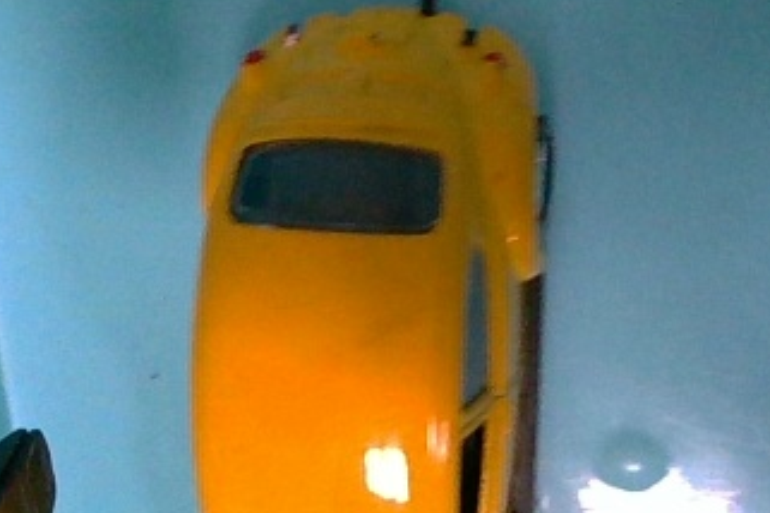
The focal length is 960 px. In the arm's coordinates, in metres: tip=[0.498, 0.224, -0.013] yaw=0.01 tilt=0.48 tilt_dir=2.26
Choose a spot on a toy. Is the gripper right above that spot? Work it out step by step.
Toy: pixel (368, 353)
Where the gripper would land: (429, 436)
Error right in the image ≈ -0.007 m
Error up in the image ≈ 0.009 m
Image right, in the arm's axes = (cos(yaw), sin(yaw)) = (cos(0.01), sin(0.01)) = (1.000, 0.010)
Image up, in the arm's axes = (-sin(yaw), cos(yaw)) = (-0.010, 1.000)
Move = error right × image right + error up × image up = -0.007 × (1.000, 0.010) + 0.009 × (-0.010, 1.000) = (-0.007, 0.009) m
Goal = tip + move = (0.498, 0.224) + (-0.007, 0.009) = (0.491, 0.233) m
Length of the move = √((-0.007)² + 0.009²) = 0.011 m
Lined up (within 0.02 m)? 0.011 < 0.02, so yes
